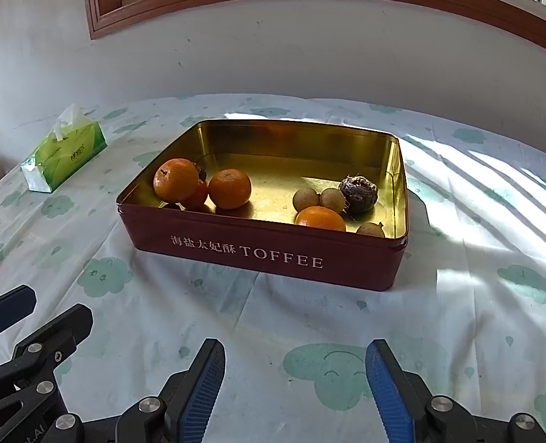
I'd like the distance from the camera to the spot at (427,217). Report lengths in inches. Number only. 10.7
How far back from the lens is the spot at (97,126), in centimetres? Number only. 43.5
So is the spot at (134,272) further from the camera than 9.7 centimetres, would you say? yep
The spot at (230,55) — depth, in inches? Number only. 26.1
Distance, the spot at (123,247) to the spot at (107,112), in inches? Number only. 22.3
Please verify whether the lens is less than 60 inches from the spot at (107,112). yep
